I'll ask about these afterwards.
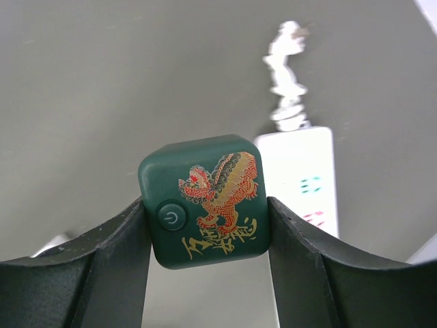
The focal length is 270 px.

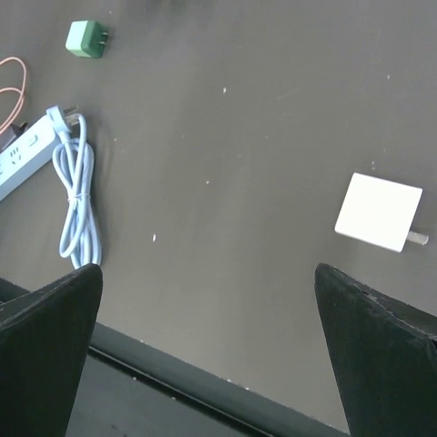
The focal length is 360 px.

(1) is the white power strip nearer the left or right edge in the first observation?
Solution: right
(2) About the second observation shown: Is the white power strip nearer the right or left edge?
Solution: left
